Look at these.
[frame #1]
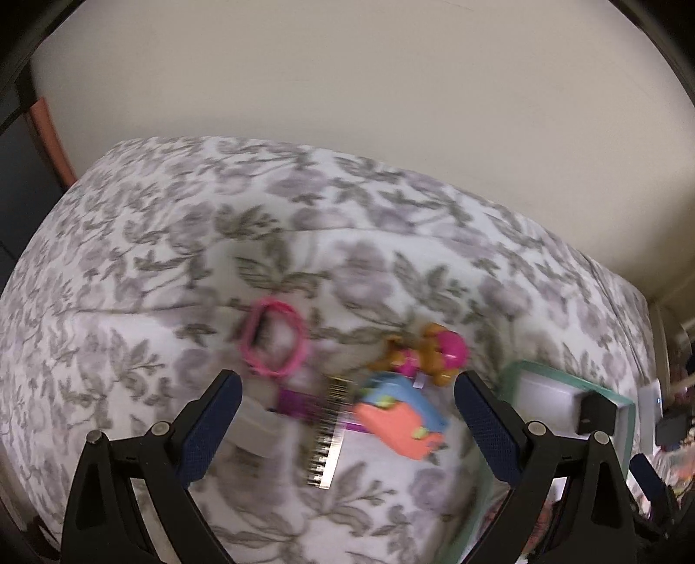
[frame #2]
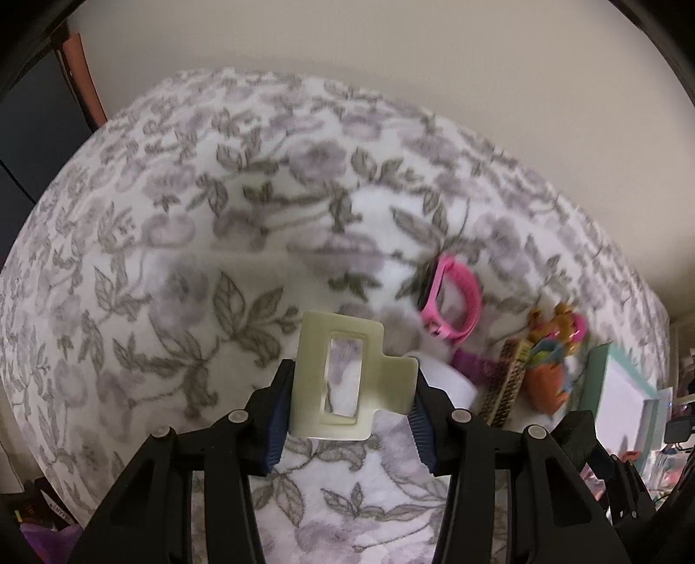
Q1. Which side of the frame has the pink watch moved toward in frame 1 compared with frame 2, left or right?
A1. left

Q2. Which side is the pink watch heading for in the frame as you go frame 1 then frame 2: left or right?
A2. right

